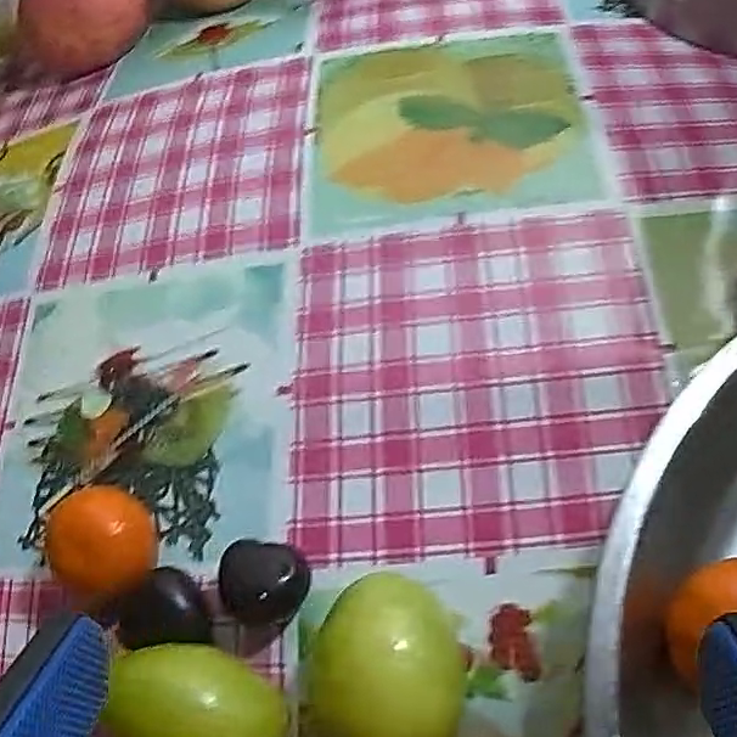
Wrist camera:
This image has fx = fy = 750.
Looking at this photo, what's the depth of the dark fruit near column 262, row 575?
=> It's roughly 19.8 centimeters from the lens.
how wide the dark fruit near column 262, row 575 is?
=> 2.6 centimeters, roughly.
